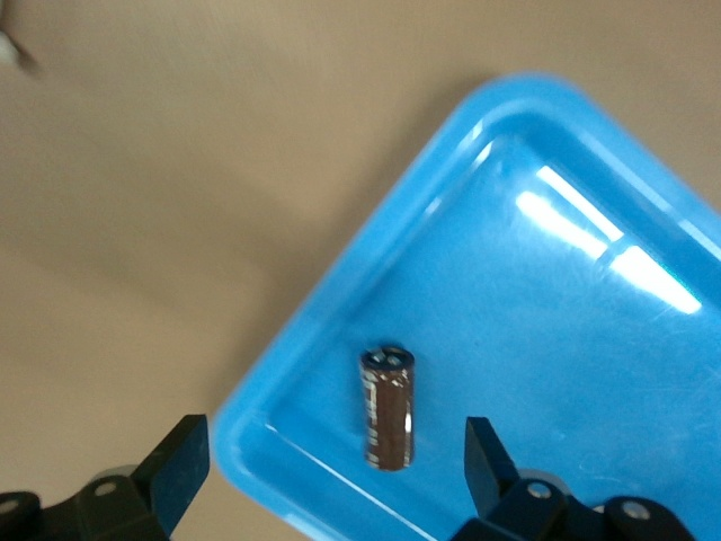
Find the dark brown electrolytic capacitor and give the pixel.
(389, 409)

